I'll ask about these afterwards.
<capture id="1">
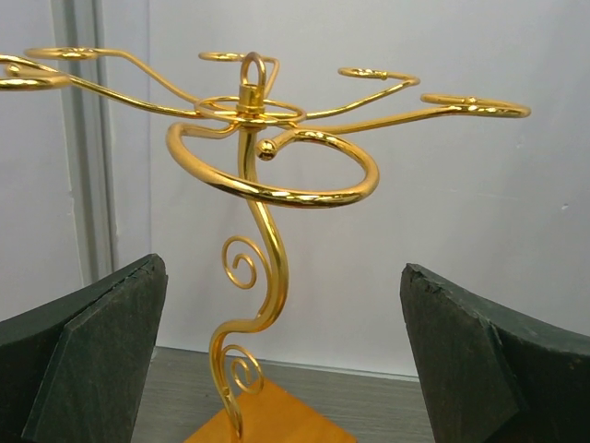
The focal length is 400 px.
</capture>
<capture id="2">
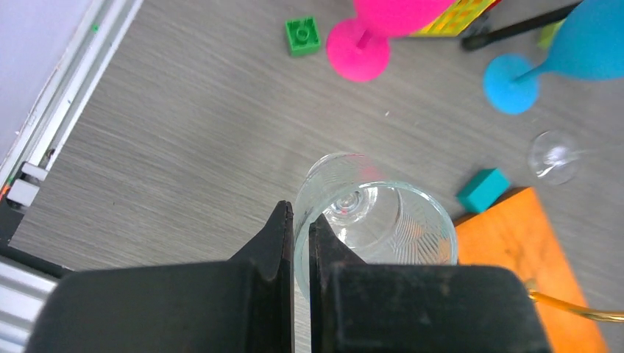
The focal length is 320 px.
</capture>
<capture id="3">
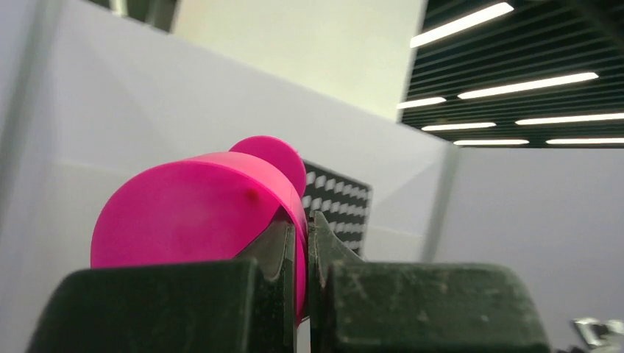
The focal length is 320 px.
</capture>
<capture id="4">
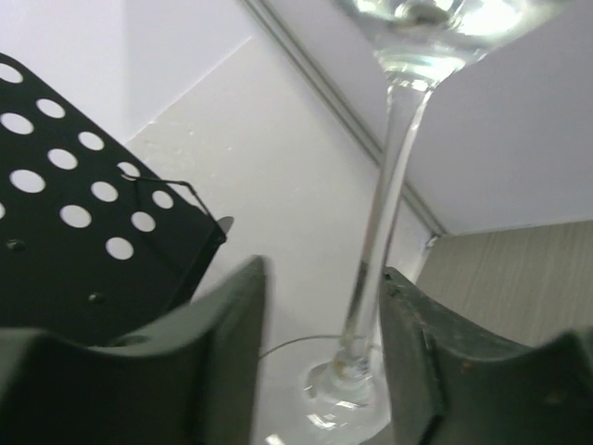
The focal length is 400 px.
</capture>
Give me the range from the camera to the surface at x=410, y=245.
Roughly 89.1 cm.
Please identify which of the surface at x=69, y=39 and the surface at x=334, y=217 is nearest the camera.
The surface at x=69, y=39.
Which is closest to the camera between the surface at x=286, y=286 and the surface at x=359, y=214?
The surface at x=286, y=286.
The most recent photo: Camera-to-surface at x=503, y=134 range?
Roughly 66.2 cm.
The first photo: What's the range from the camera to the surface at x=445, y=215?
Roughly 42.4 cm.
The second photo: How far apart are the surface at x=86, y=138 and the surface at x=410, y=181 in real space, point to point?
Roughly 34.9 cm.
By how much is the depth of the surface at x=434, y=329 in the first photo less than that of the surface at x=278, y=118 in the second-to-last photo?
76.8 cm.
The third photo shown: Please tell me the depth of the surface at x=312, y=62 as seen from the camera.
Roughly 103.1 cm.
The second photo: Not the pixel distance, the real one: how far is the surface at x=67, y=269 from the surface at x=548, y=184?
Roughly 54.6 cm.
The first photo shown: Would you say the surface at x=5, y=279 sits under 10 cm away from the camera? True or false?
False.
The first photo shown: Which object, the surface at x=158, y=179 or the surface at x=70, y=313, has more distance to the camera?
The surface at x=158, y=179.
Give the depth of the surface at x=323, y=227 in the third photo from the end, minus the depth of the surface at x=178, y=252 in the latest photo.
-28.8 cm.
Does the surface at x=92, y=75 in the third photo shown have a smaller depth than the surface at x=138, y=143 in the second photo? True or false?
False.
